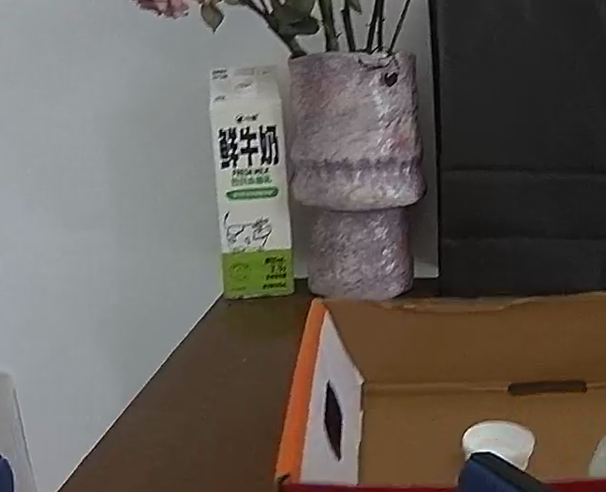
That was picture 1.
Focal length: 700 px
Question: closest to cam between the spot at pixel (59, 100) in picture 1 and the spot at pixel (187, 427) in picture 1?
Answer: The spot at pixel (187, 427) in picture 1.

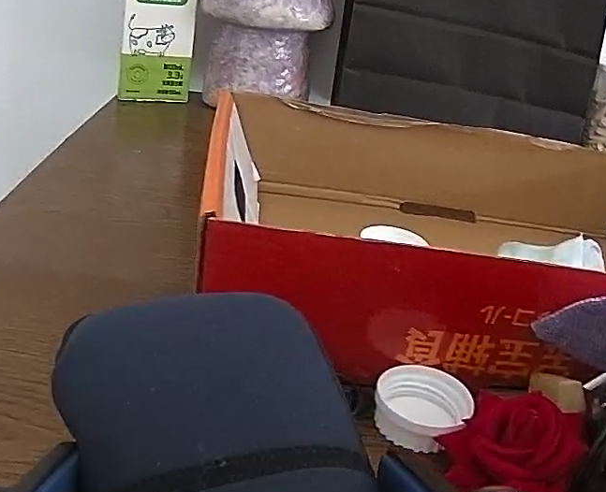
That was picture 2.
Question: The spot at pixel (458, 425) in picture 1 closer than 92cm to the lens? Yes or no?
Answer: Yes.

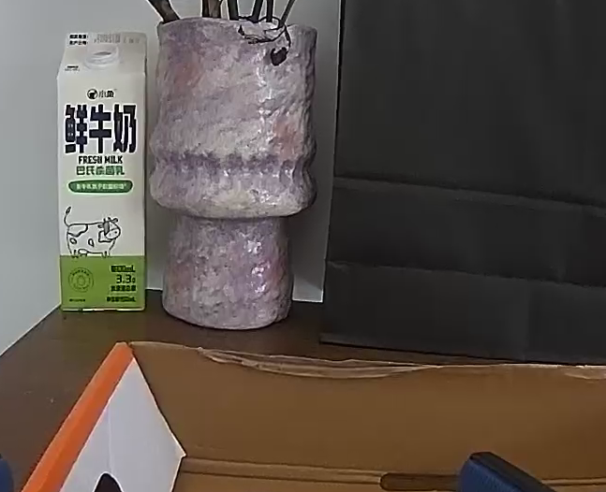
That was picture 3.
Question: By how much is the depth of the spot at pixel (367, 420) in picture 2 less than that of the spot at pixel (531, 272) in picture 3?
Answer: 24.0cm.

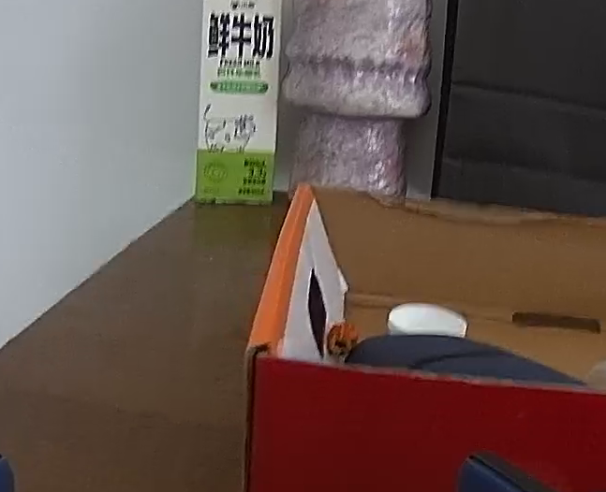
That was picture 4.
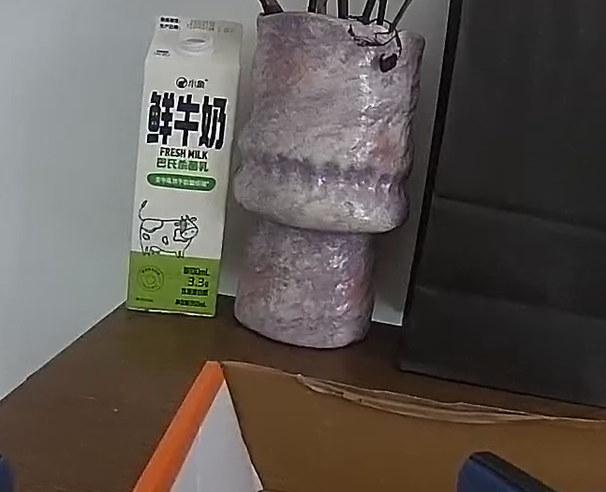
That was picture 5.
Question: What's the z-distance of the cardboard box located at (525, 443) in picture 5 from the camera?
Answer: 30.3cm.

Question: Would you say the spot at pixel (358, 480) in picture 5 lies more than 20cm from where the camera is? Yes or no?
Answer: Yes.

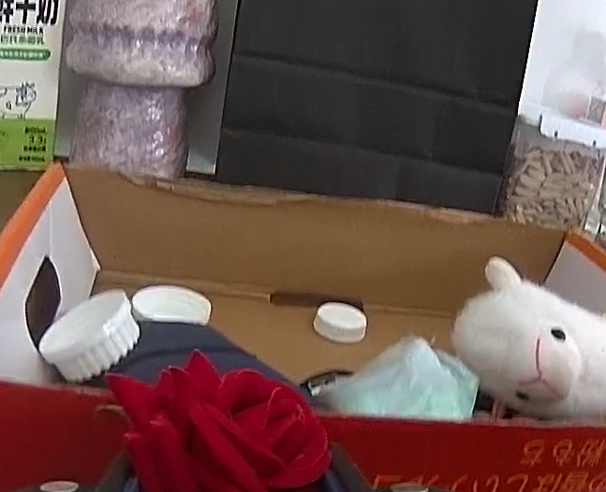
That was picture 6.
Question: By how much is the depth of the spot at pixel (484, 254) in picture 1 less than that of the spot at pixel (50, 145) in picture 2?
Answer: 16.8cm.

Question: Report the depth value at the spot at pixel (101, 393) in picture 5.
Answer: 41.1cm.

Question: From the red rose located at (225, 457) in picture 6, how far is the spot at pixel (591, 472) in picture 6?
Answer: 15.7cm.

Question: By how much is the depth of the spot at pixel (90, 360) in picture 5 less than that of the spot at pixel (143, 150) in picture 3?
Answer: 10.4cm.

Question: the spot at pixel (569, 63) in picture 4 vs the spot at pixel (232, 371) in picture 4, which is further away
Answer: The spot at pixel (569, 63) in picture 4.

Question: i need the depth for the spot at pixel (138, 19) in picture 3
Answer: 61.5cm.

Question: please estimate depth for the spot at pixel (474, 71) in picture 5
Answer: 47.0cm.

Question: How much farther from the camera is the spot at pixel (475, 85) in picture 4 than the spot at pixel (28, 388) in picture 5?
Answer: 17.9cm.

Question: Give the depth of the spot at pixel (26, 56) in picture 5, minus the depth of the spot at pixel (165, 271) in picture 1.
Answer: -21.5cm.

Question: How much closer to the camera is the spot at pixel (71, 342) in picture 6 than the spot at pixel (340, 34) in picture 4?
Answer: 31.5cm.

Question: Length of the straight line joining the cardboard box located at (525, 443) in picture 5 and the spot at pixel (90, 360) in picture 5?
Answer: 28.7cm.

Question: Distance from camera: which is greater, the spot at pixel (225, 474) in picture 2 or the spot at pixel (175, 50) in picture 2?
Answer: The spot at pixel (175, 50) in picture 2.

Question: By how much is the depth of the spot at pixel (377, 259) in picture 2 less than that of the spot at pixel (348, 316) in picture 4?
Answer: 12.2cm.

